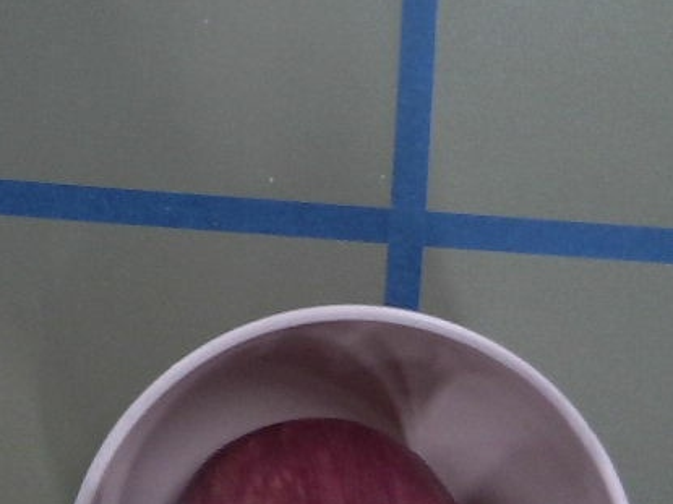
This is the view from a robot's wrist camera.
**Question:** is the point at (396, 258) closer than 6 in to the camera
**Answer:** no

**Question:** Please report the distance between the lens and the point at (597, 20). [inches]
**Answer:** The camera sees the point at (597, 20) at a depth of 8.5 in.

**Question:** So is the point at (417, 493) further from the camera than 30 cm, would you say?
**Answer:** no

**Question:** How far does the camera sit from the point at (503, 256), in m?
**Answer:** The point at (503, 256) lies at roughly 0.217 m from the camera.

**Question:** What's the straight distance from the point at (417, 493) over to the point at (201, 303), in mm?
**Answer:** The actual distance between the point at (417, 493) and the point at (201, 303) is close to 79 mm.

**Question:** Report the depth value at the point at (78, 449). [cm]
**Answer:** The point at (78, 449) appears at a camera distance of 21.1 cm.

